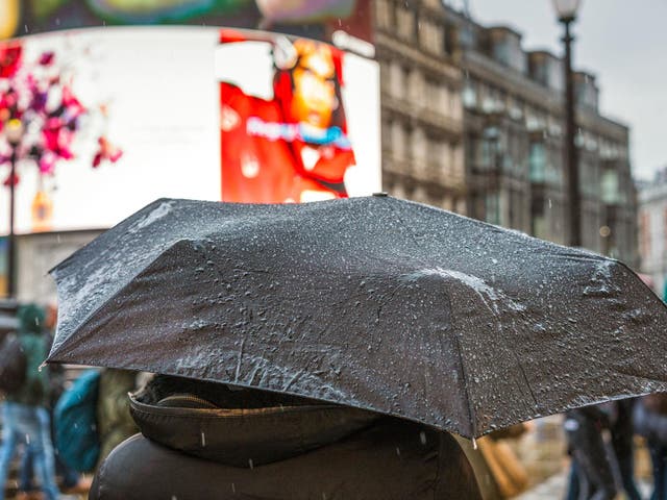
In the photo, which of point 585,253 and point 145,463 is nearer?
point 145,463

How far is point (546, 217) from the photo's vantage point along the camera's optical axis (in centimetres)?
5894

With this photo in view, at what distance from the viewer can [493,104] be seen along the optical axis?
54531 mm

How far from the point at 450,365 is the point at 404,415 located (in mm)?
146

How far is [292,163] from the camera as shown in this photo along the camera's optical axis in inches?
1273

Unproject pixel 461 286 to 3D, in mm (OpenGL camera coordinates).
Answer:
(283, -82, -2422)

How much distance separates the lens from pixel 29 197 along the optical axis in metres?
32.2

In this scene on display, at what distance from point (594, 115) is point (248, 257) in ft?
240

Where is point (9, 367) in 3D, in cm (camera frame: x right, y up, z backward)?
(-265, -96, -894)

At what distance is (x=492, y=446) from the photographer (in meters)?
9.39

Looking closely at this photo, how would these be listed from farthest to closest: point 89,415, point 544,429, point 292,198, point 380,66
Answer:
1. point 380,66
2. point 292,198
3. point 544,429
4. point 89,415

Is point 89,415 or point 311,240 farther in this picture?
point 89,415

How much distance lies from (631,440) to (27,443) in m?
4.93

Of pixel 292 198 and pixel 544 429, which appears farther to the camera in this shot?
pixel 292 198

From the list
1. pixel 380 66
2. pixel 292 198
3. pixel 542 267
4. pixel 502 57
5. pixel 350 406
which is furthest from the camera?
pixel 502 57

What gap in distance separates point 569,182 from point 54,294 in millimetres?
21650

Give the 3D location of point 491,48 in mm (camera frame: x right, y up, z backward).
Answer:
(8380, 10703, -57969)

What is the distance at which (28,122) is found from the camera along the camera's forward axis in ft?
100

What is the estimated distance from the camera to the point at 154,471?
2.42 meters

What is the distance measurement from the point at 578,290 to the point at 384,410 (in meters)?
0.79

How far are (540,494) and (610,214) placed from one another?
6317 centimetres

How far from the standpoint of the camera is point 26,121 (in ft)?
99.9

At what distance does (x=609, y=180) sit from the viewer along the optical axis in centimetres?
7219
